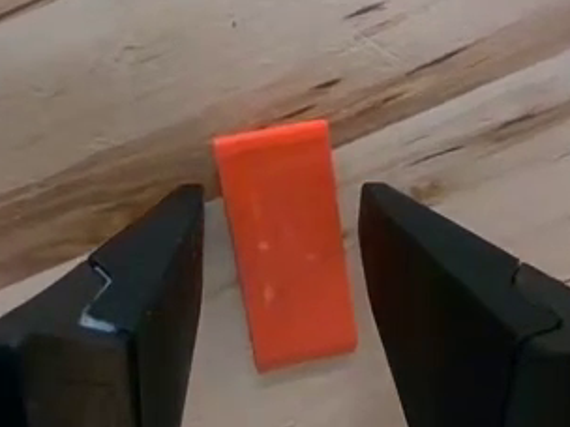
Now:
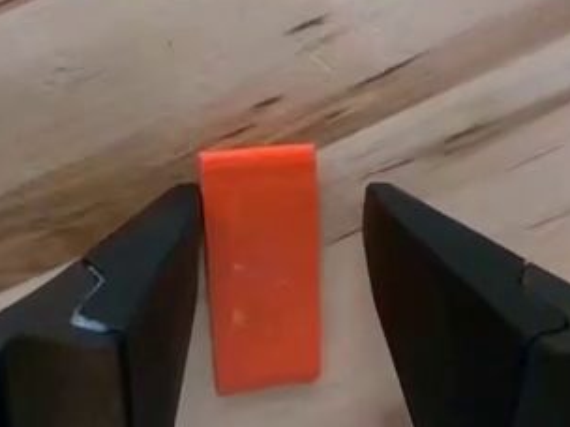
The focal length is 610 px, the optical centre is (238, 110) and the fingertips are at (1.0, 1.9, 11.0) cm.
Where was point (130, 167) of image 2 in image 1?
[192, 144]
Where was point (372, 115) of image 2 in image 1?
[427, 100]
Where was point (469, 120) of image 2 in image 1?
[522, 108]
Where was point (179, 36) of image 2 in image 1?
[243, 18]
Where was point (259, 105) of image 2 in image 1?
[320, 87]
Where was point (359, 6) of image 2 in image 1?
out of view
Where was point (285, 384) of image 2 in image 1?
[322, 357]
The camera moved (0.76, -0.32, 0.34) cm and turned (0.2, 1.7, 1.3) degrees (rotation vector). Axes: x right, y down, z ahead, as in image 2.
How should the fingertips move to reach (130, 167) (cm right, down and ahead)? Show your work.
In image 1: (192, 144)
Lens distortion: small
With the camera's turn undone = (192, 144) rotated by (-0.2, -1.7, -1.3) degrees = (175, 147)
Parallax in x = 175 − 130 = 45 px
Pixels from centre = 175 − 238 = -63 px
Depth = (focal length × move right − pixels from centre × move ahead) ÷ parallax = (610 × 0.76 − (-63) × 0.34) ÷ 45 = (463.6 − (-21.42)) ÷ 45 = 485.02 ÷ 45 = 10.8 cm
Right of the camera = (x − centre x) × depth ÷ focal length = (130 − 238) × 10.8 ÷ 610 = -1.9 cm
Down from the camera = (y − centre y) × depth ÷ focal length = (167 − 110) × 10.8 ÷ 610 = 1.0 cm
From the fingertips = (right, down, depth) − fingertips = (-1.9, 1.0, 10.8) − (1.0, 1.9, 11.0) = (-2.9, -0.9, -0.2) cm
Between the fingers? maybe
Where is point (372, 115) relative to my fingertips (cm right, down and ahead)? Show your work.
In image 1: (427, 100)
Lens distortion: small
With the camera's turn undone = (427, 100) rotated by (-0.2, -1.7, -1.3) degrees = (407, 98)
Parallax in x = 407 − 372 = 35 px
Pixels from centre = 407 − 238 = 169 px
Depth = (focal length × move right − pixels from centre × move ahead) ÷ parallax = (610 × 0.76 − 169 × 0.34) ÷ 35 = (463.6 − 57.46) ÷ 35 = 406.14 ÷ 35 = 11.6 cm
Right of the camera = (x − centre x) × depth ÷ focal length = (372 − 238) × 11.6 ÷ 610 = 2.5 cm
Down from the camera = (y − centre y) × depth ÷ focal length = (115 − 110) × 11.6 ÷ 610 = 0.1 cm
From the fingertips = (right, down, depth) − fingertips = (2.5, 0.1, 11.6) − (1.0, 1.9, 11.0) = (1.5, -1.8, 0.6) cm
Between the fingers? maybe
